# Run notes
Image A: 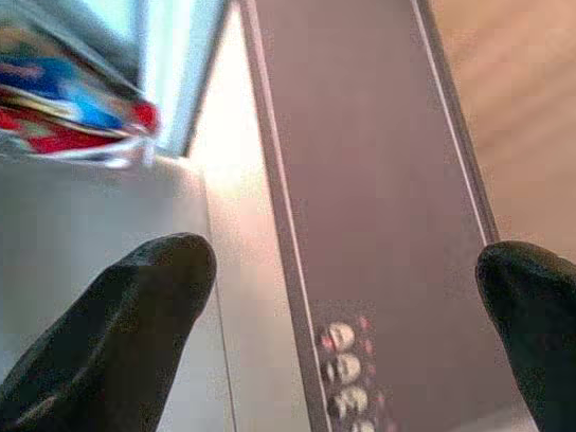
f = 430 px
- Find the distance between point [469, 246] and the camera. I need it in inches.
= 37.3
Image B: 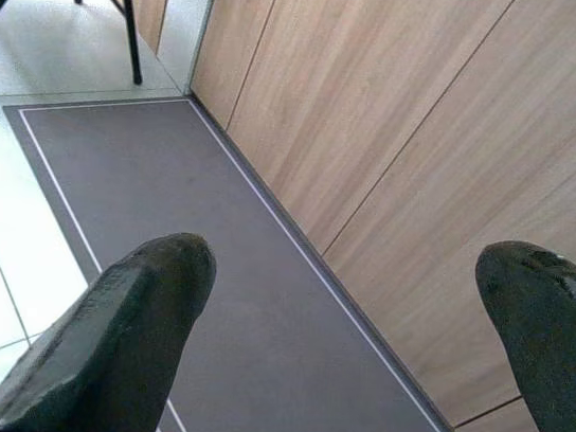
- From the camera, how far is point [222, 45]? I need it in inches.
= 47.3
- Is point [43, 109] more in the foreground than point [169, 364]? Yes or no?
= No.
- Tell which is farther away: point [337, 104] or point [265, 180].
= point [265, 180]
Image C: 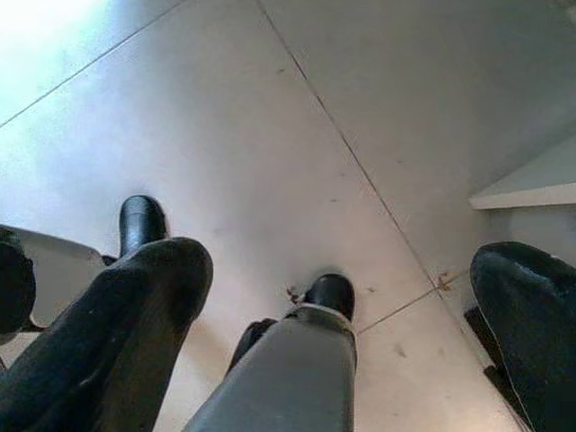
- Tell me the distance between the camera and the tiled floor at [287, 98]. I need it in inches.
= 24.0
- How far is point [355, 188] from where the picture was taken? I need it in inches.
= 23.9
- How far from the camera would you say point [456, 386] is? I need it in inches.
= 23.9
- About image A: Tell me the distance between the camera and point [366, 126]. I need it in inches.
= 36.4
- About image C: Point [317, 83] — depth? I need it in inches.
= 23.8
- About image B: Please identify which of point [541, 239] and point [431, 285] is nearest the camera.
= point [541, 239]
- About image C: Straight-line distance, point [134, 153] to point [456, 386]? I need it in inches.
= 22.7
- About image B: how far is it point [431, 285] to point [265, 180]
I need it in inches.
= 21.7
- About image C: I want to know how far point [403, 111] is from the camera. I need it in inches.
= 23.4
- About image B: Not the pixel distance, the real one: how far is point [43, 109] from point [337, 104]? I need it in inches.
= 29.7
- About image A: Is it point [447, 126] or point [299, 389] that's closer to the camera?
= point [299, 389]
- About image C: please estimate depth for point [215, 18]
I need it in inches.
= 24.3
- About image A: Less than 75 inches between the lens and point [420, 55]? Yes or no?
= Yes.
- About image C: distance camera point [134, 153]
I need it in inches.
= 25.0
